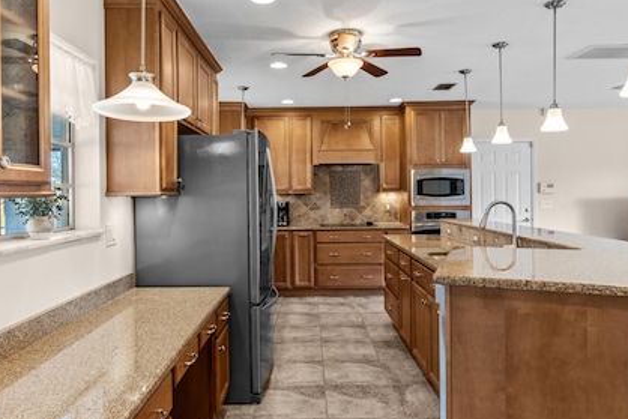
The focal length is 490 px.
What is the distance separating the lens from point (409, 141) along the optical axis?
19.7 ft

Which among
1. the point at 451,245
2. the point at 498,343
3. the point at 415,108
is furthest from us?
the point at 415,108

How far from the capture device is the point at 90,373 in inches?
60.2

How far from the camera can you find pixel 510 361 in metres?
1.73

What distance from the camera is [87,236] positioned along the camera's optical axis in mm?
2276

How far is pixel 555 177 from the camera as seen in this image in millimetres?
6719

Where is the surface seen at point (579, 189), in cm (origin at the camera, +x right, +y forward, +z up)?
(362, 671, 28)

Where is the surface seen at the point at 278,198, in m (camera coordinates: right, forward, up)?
(-0.48, 6.55, 0.15)

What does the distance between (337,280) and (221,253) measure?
3.33m

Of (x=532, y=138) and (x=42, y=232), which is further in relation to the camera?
(x=532, y=138)

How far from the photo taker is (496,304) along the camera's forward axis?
5.69ft

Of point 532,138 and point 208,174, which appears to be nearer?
point 208,174

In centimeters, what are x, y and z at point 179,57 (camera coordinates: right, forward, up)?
(-83, 293, 94)

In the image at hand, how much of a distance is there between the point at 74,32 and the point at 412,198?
4515mm

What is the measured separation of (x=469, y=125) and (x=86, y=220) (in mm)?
4699

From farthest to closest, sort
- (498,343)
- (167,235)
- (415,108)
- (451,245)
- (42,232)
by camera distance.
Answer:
1. (415,108)
2. (451,245)
3. (167,235)
4. (42,232)
5. (498,343)

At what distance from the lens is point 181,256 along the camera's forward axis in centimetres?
292

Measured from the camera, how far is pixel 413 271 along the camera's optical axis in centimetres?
351

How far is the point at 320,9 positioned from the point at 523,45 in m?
1.77

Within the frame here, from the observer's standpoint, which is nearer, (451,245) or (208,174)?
(208,174)

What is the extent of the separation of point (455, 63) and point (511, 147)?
2.95 metres

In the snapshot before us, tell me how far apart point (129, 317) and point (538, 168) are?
20.0ft

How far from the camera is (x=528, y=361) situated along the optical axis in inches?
67.2
